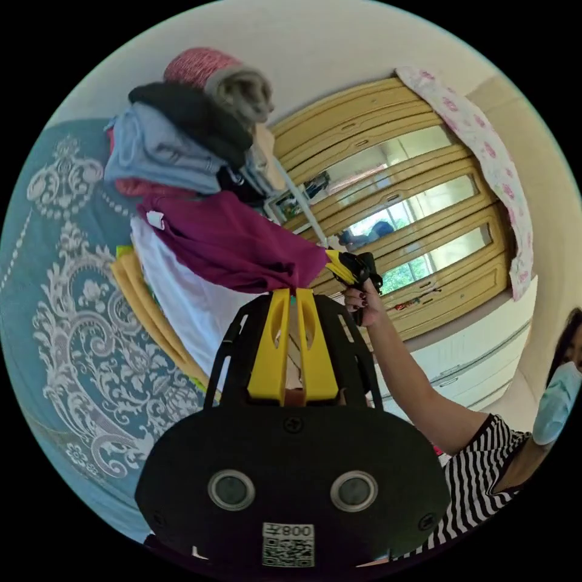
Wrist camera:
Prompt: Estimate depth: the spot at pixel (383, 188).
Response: 40 in from the camera.

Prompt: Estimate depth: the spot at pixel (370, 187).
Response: 41 in from the camera.

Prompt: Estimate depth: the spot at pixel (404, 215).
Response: 42 in from the camera.

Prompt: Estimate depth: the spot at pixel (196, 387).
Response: 17 in from the camera.

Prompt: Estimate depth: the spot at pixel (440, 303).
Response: 51 in from the camera.

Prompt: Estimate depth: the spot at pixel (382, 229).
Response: 47 in from the camera.

